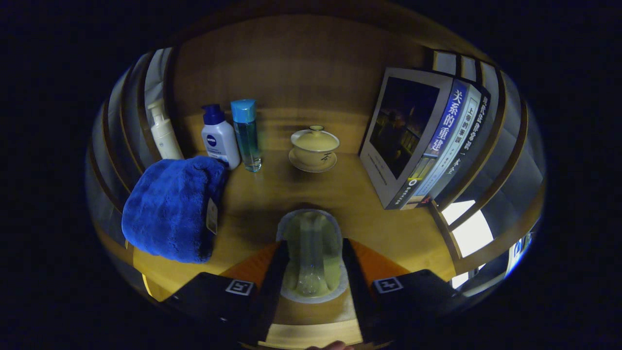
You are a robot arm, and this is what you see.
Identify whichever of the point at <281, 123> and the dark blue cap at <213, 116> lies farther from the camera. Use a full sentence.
Comparing the point at <281, 123> with the dark blue cap at <213, 116>, the object at greater depth is the point at <281, 123>.
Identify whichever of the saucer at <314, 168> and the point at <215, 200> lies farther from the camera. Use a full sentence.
Comparing the saucer at <314, 168> with the point at <215, 200>, the object at greater depth is the saucer at <314, 168>.
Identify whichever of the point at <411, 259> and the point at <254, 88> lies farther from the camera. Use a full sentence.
Comparing the point at <411, 259> with the point at <254, 88>, the object at greater depth is the point at <254, 88>.
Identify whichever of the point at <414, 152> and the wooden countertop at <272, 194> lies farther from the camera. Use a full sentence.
Comparing the point at <414, 152> with the wooden countertop at <272, 194>, the object at greater depth is the wooden countertop at <272, 194>.
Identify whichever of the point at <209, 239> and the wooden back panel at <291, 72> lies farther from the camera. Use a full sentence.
Comparing the point at <209, 239> with the wooden back panel at <291, 72>, the object at greater depth is the wooden back panel at <291, 72>.
